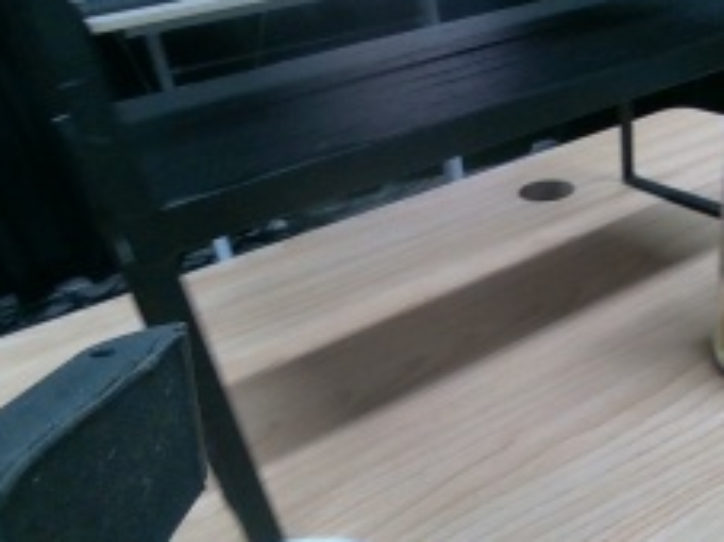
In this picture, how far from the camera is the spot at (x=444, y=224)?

49.7 centimeters

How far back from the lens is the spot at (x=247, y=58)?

161.0 centimeters

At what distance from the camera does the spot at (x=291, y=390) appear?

35.0 centimeters

